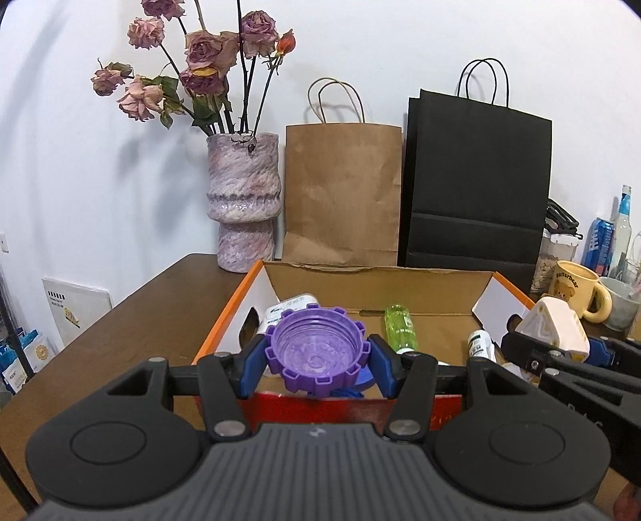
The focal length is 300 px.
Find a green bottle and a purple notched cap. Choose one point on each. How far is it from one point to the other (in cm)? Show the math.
Green bottle: at (398, 327), depth ≈ 31.7 cm
Purple notched cap: at (316, 348), depth ≈ 14.9 cm
Difference in the image plane ≈ 9.2 cm
Depth difference = 31.7 - 14.9 = 16.8 cm
Total distance = sqrt(difference in the image plane^2 + depth difference^2) = sqrt(9.2^2 + 16.8^2) = 19.2 cm
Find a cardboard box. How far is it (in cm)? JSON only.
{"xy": [400, 276], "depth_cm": 38.3}
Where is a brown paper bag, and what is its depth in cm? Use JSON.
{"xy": [343, 196], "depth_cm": 49.9}
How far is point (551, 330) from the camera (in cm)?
12.9
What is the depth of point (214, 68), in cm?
32.6
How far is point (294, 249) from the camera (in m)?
0.547
